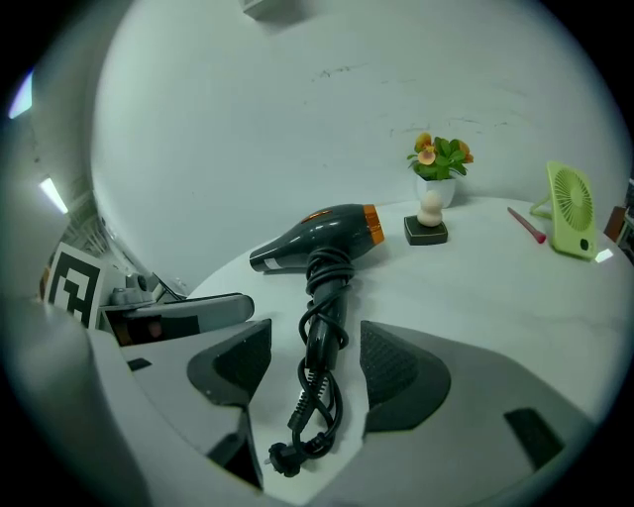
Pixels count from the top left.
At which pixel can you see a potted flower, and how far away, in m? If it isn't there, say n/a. (437,159), 0.200 m
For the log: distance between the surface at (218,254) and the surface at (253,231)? about 0.291 m
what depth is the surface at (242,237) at about 0.510 m
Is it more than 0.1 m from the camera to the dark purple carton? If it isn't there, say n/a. n/a
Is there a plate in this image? no
